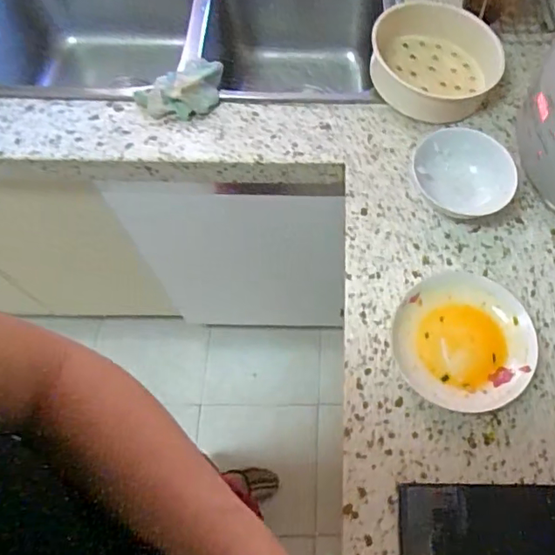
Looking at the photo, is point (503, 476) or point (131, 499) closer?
point (131, 499)

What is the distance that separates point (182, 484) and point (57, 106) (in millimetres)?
652

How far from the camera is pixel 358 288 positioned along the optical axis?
66.2 centimetres

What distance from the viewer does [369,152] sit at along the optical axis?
0.750 metres

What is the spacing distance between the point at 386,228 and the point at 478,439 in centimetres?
28.6

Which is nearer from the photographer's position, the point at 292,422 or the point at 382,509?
the point at 382,509

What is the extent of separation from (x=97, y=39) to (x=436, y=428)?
1006 millimetres

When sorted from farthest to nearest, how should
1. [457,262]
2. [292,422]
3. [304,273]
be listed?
[292,422] → [304,273] → [457,262]

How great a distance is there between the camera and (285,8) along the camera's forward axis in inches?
40.16

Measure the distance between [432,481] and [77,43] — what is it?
1.056 m

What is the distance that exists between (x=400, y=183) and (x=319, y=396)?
0.786m

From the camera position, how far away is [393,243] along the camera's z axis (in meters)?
0.686

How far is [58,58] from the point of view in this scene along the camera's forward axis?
1103mm

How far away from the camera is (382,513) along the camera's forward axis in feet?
1.804

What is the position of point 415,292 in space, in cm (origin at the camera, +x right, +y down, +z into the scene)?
(17.2, 1.9, 63.9)

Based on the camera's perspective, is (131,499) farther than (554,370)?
No

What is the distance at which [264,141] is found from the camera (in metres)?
0.775

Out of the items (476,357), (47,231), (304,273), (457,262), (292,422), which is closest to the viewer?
(476,357)

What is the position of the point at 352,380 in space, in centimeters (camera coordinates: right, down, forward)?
(9.0, 12.0, 61.9)

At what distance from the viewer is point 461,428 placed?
22.69 inches

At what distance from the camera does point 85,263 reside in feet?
3.708

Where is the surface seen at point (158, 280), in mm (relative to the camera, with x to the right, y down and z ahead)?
(-243, 5, 1186)

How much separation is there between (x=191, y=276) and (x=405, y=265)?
613mm
